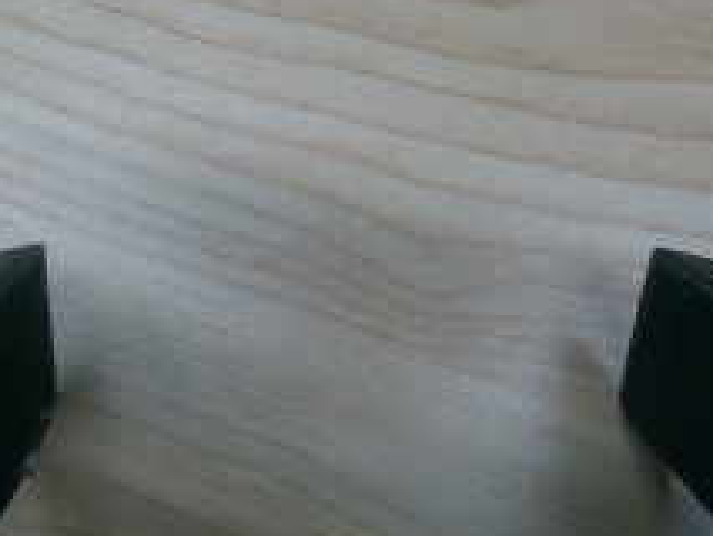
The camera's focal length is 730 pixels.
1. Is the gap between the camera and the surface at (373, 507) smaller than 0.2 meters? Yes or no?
Yes
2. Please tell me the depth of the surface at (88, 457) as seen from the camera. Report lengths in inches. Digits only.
4
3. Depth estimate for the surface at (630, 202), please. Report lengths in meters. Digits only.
0.12
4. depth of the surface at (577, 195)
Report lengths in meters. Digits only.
0.12
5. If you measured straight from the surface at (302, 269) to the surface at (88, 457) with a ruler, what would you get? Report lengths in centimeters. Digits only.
4
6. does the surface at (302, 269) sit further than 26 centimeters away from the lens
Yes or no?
No
